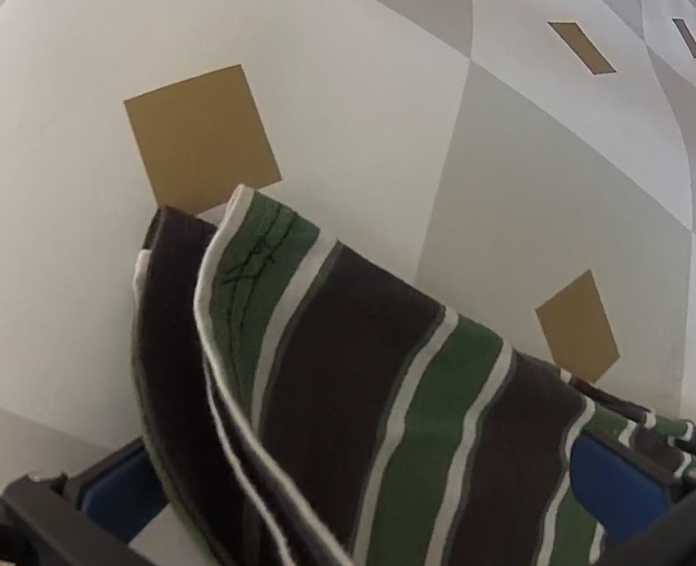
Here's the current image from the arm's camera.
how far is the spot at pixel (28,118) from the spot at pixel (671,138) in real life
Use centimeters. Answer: approx. 34.6 cm
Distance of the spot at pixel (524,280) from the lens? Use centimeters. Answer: approx. 23.7 cm
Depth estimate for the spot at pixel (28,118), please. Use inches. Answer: approx. 6.3 in
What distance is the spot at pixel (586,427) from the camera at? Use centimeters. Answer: approx. 22.2 cm
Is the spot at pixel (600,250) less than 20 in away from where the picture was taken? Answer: yes
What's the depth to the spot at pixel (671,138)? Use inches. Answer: approx. 13.1 in
